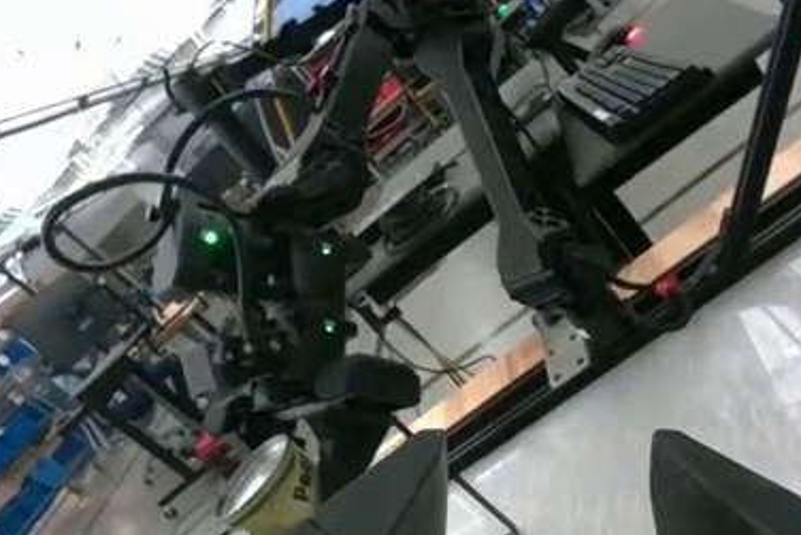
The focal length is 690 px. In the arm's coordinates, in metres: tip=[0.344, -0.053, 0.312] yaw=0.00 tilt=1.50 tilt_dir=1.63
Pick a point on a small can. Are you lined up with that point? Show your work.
Small can: pixel (265, 501)
Spot straight below the gripper: below the image
Error right in the image: about -0.236 m
Error up in the image: about 0.240 m
Image right, in the arm's axes = (cos(yaw), sin(yaw)) = (cos(0.00), sin(0.00)) = (1.000, 0.000)
Image up, in the arm's axes = (-sin(yaw), cos(yaw)) = (0.000, 1.000)
Move = error right * image right + error up * image up = -0.236 * (1.000, 0.000) + 0.240 * (0.000, 1.000) = (-0.236, 0.240) m
New position = tip + move = (0.344, -0.053) + (-0.236, 0.240) = (0.108, 0.187) m
Distance to move = sqrt((-0.236)^2 + 0.240^2) = 0.337 m
Lined up (within 0.02 m)? 0.337 >= 0.02, so no
